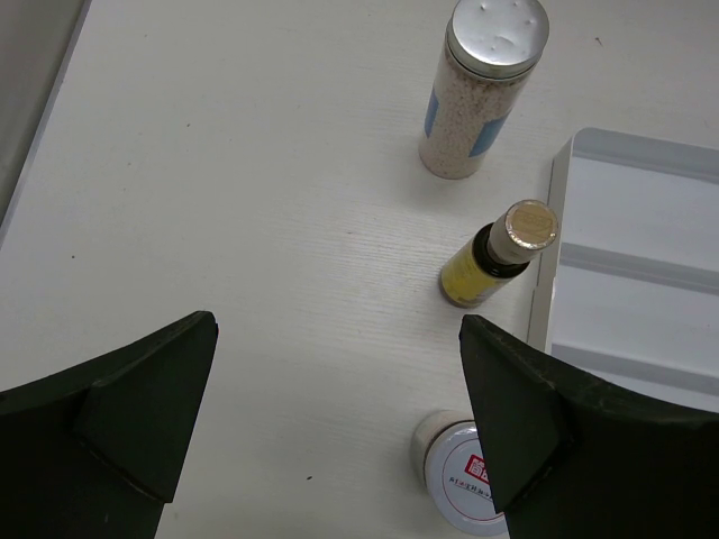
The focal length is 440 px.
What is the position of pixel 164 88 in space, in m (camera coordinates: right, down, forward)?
(-0.179, -0.178, 0.419)

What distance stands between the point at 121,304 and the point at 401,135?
287 millimetres

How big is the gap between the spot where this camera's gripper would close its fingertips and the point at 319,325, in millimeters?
219

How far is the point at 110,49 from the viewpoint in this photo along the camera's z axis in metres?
0.430

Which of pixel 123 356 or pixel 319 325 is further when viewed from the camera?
pixel 319 325

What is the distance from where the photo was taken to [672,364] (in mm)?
346

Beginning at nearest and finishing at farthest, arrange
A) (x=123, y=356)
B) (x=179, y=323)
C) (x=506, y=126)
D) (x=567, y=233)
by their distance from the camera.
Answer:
(x=123, y=356) < (x=179, y=323) < (x=567, y=233) < (x=506, y=126)

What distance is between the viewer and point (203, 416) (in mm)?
352

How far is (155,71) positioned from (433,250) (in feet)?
1.041

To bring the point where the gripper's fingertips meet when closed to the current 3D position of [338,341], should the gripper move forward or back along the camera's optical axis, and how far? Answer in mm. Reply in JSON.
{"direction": "forward", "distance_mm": 213}

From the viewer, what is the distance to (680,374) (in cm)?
34.4

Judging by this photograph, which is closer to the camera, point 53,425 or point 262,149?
point 53,425

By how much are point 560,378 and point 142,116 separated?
438 millimetres

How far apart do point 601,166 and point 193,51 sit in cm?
39.7

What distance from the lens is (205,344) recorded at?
0.465ft

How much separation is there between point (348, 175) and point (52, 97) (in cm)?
30.9

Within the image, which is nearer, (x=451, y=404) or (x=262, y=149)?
(x=451, y=404)

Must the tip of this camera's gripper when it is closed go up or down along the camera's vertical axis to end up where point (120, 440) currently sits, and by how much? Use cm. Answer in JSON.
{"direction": "down", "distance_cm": 1.8}

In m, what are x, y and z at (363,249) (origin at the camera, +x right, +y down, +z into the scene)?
(0.011, -0.020, 0.379)

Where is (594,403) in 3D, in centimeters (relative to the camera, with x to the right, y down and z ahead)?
(4.1, 2.2, 7.3)

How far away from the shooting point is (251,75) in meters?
0.419

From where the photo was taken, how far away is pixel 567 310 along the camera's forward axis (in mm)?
359

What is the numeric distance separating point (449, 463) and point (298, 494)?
5.67 inches

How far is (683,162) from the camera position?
38.0 centimetres

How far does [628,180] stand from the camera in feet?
1.258

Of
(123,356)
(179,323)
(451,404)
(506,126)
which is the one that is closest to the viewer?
(123,356)

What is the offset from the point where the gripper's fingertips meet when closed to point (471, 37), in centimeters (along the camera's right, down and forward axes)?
(7.5, -15.4, 10.5)
